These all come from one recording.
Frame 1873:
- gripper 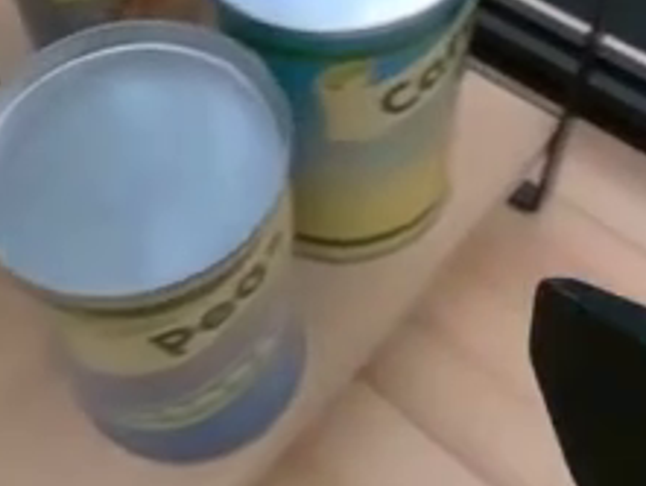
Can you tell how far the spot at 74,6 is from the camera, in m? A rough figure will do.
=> 0.26
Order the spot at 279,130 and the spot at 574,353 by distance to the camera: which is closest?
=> spot at 574,353
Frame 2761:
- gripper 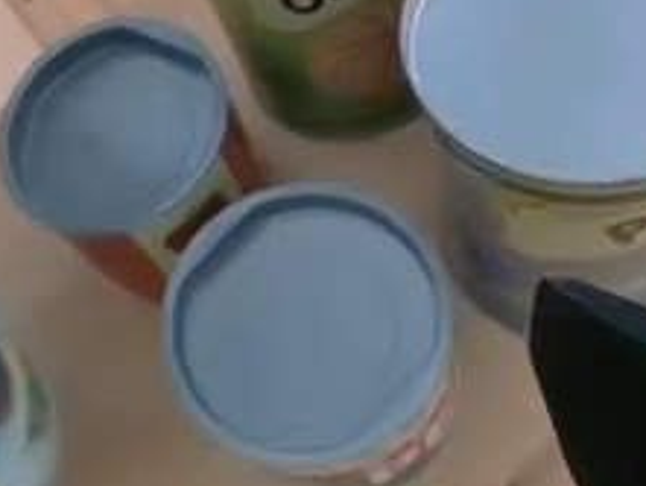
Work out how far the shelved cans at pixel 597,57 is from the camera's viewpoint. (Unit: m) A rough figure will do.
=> 0.18
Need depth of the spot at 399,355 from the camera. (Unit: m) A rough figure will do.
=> 0.21
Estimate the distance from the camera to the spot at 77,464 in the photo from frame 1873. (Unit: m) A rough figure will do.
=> 0.26
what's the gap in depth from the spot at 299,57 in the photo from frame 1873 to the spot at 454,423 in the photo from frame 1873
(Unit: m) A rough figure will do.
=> 0.10
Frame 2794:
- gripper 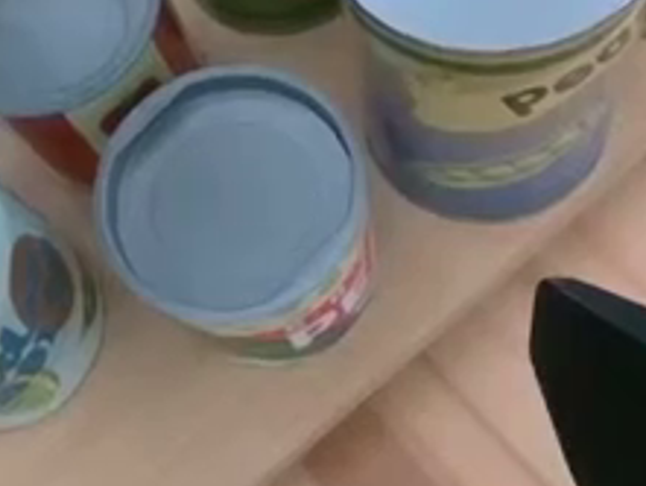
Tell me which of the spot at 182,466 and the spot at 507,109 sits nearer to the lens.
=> spot at 507,109
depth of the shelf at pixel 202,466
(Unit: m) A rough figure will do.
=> 0.26
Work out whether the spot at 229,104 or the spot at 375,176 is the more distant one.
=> spot at 375,176
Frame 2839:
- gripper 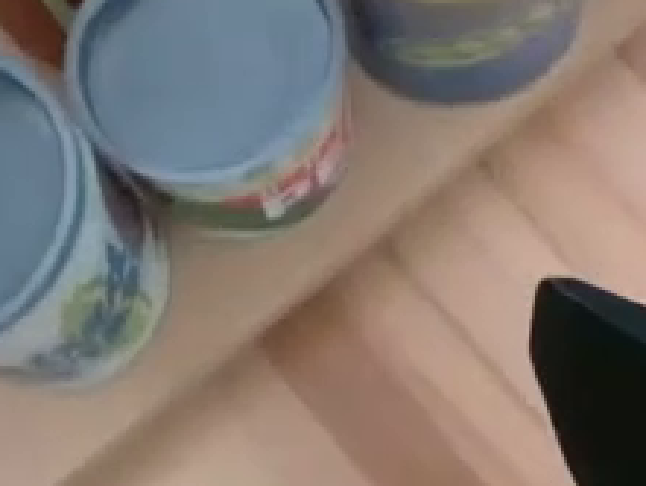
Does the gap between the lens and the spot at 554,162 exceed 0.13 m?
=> Yes.
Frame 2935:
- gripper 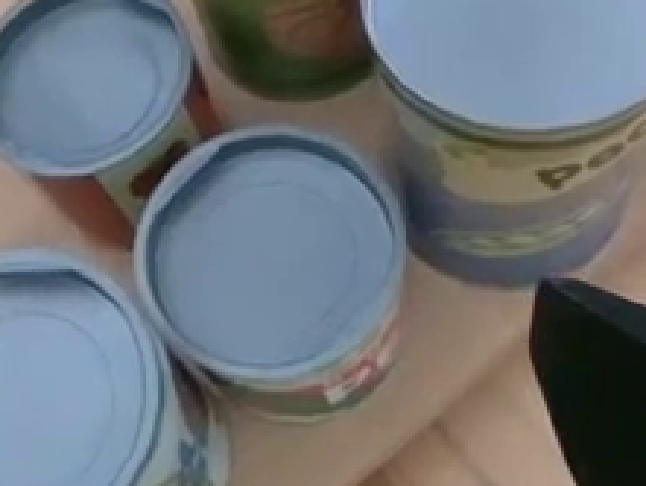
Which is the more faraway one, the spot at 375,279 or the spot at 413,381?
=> spot at 413,381
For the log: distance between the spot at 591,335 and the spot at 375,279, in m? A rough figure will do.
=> 0.13
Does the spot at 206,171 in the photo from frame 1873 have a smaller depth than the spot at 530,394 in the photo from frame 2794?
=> Yes.
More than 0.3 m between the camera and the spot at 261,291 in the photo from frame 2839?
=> No.
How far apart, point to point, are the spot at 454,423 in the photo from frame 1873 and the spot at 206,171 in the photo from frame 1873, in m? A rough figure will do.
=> 0.15
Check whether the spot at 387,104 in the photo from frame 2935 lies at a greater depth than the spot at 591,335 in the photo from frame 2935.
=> Yes.
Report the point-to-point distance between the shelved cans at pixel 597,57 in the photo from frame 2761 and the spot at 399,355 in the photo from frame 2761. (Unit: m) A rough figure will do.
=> 0.07
